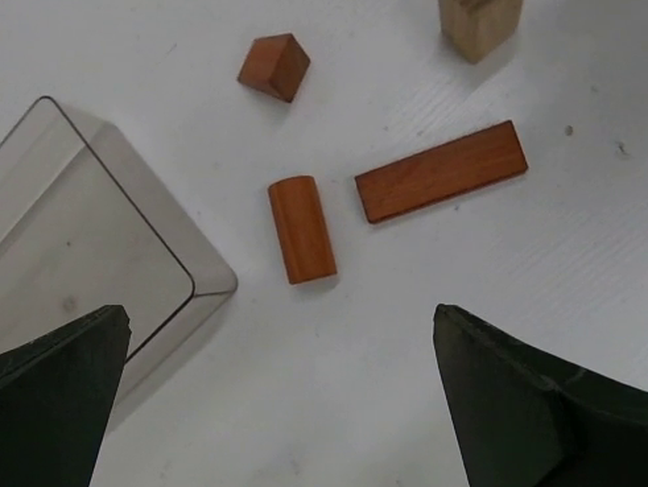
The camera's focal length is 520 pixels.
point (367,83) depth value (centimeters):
31.3
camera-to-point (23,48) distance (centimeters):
37.9
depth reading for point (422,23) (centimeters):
30.7
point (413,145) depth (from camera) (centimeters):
30.5
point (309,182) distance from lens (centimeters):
30.0
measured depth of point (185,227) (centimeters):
31.9
